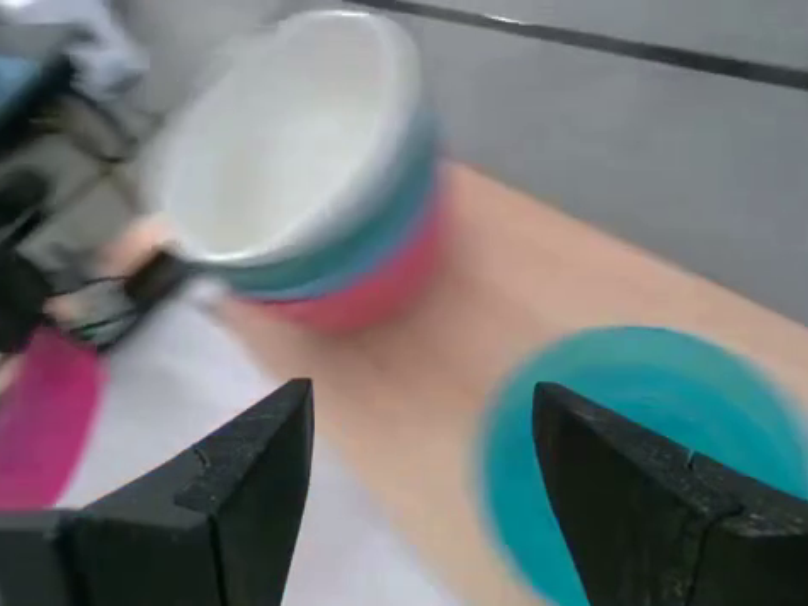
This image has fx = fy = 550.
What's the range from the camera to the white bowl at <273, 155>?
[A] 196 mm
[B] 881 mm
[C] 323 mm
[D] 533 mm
C
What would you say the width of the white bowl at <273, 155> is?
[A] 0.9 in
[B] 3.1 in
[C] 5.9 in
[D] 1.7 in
C
